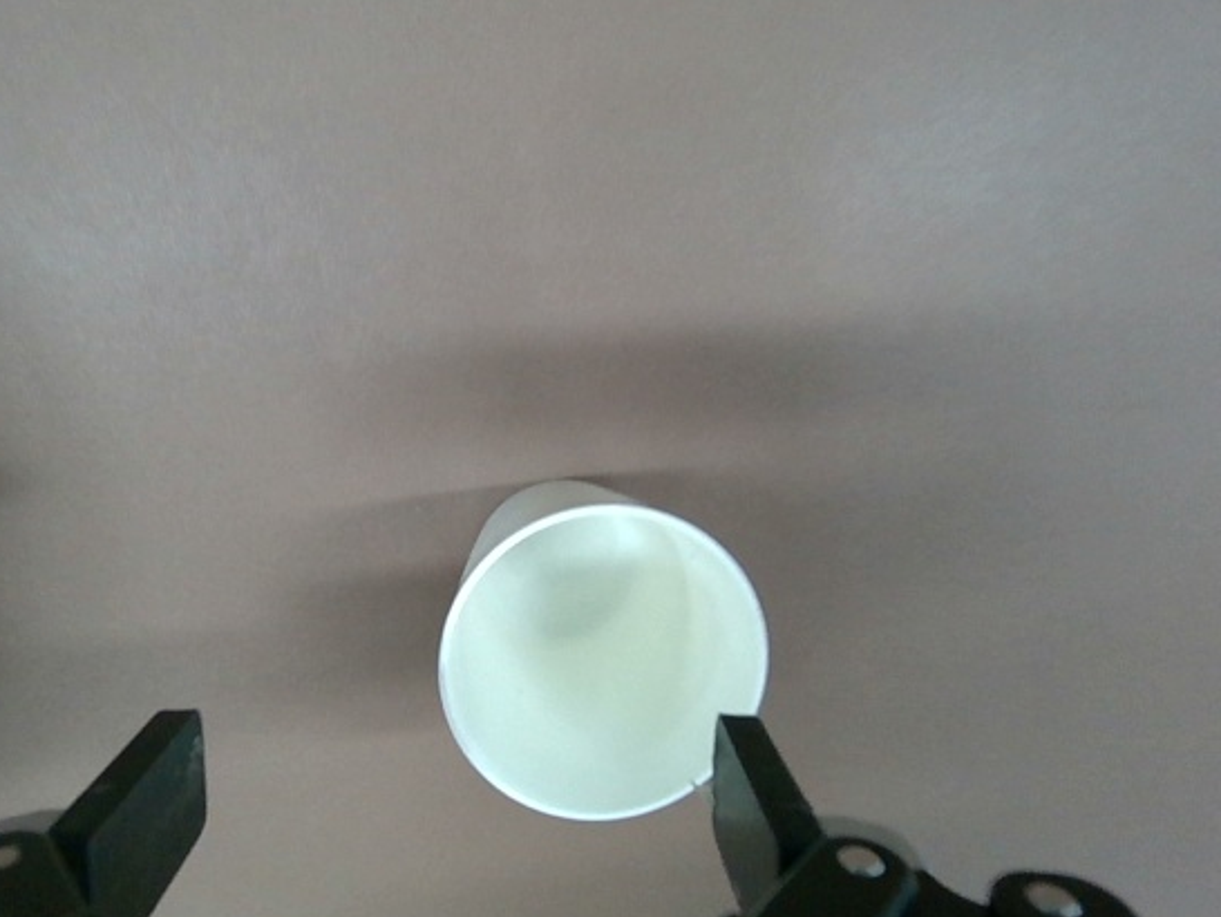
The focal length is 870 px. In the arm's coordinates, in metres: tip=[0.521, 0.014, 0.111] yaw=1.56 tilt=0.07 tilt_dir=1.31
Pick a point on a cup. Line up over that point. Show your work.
Cup: at (607, 658)
Going straight down, the gripper lands at: (456, 685)
Error right in the picture ~ 0.046 m
Error up in the picture ~ -0.020 m (measured in the arm's xy plane; from this camera angle, the point appears above the landing spot)
Picture right, in the arm's axes = (cos(yaw), sin(yaw)) = (cos(1.56), sin(1.56)) = (0.011, 1.000)
Picture up, in the arm's axes = (-sin(yaw), cos(yaw)) = (-1.000, 0.011)
Move = error right * picture right + error up * picture up = 0.046 * (0.011, 1.000) + (-0.020) * (-1.000, 0.011) = (0.021, 0.046) m
New position = tip + move = (0.521, 0.014) + (0.021, 0.046) = (0.542, 0.060) m
Length of the move = sqrt(0.021**2 + 0.046**2) = 0.051 m
Already lined up (within 0.02 m)? 0.051 >= 0.02, so no
